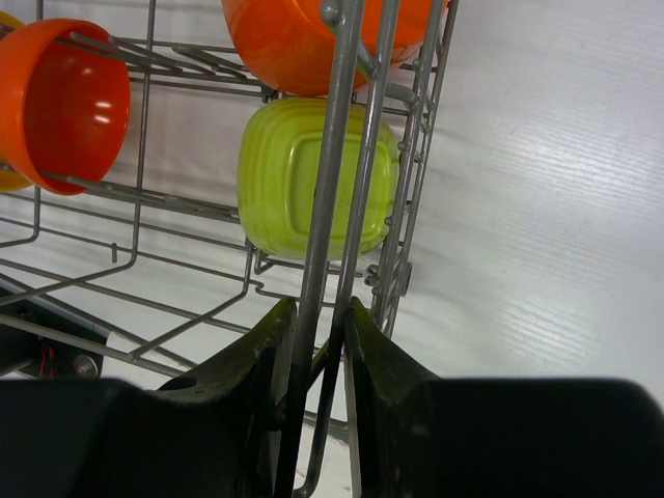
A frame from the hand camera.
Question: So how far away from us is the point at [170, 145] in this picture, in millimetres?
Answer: 346 mm

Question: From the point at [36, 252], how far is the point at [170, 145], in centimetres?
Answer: 20.4 cm

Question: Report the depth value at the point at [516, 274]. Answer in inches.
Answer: 11.9 in

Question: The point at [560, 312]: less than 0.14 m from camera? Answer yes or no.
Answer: No

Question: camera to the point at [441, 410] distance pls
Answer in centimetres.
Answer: 3.2 cm

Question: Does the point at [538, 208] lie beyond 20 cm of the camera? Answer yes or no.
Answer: Yes

